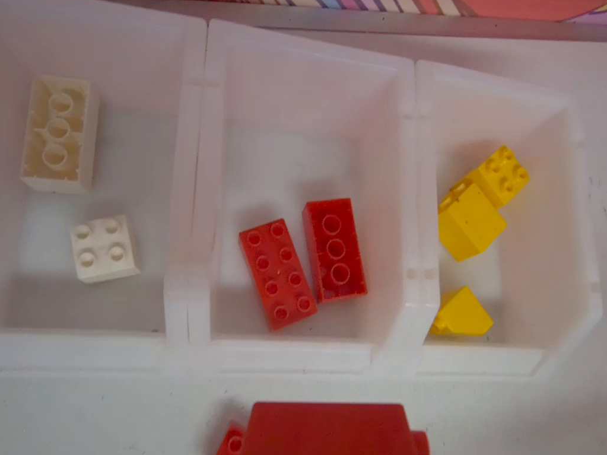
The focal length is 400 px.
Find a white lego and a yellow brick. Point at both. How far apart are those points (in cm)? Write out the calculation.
White lego: pixel (62, 100), depth: about 24.6 cm
Yellow brick: pixel (473, 223), depth: about 28.5 cm
Difference in the image plane: about 27.7 cm
Depth difference = 28.5 - 24.6 = 3.9 cm
Distance = sqrt(difference in the image plane^2 + depth difference^2) = sqrt(27.7^2 + 3.9^2) = 28.0 cm
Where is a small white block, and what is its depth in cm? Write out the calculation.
Location: (102, 238)
Edge pixels: (96, 219), (109, 279)
Apparent span = sqrt((109 - 96)^2 + (279 - 219)^2) = 61 px
Actual span: about 3.5 cm
Distance from the camera = focal length * actual span / apparent span = 400 * 3.5 / 61 = 23.0 cm
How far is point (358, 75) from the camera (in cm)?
24.0
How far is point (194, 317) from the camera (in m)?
0.20
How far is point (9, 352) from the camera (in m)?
0.20
